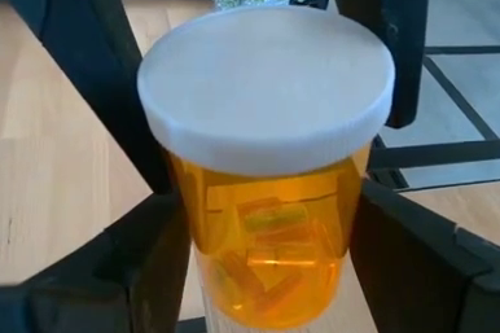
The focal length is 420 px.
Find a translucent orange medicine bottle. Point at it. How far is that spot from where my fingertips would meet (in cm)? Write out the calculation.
Where the fingertips would meet: at (275, 194), depth ≈ 10.9 cm
Translucent orange medicine bottle: at (266, 79), depth ≈ 8.1 cm
Ahead = object depth − fingertip depth = 8.1 − 10.9 = -2.8 cm
Right of the fingertips ≈ -0.5 cm
Down from the fingertips ≈ -2.7 cm
Total distance = √(ahead² + right² + down²) = √((-2.8)² + (-0.5)² + (-2.7)²) = 3.9 cm
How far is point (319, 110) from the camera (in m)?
0.073
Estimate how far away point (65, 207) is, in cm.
33.3
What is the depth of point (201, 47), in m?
0.091
